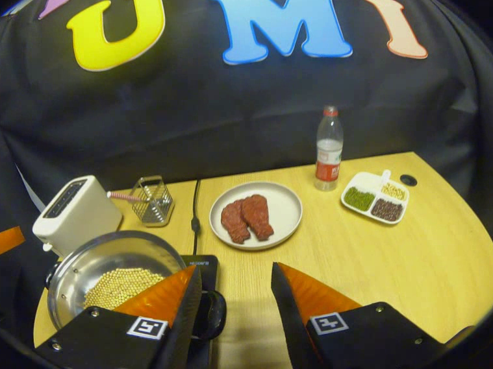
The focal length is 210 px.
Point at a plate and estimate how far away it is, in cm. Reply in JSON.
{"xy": [282, 199], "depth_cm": 50.2}
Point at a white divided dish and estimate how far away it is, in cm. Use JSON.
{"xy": [366, 181], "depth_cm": 46.9}
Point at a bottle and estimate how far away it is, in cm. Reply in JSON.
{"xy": [328, 134], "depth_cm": 41.7}
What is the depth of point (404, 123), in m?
0.469
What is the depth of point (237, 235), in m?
0.423
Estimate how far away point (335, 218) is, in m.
0.422
